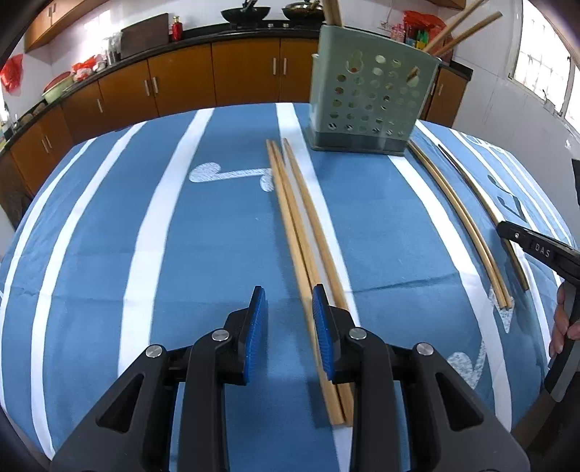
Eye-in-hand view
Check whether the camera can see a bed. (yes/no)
no

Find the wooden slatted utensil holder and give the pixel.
not found

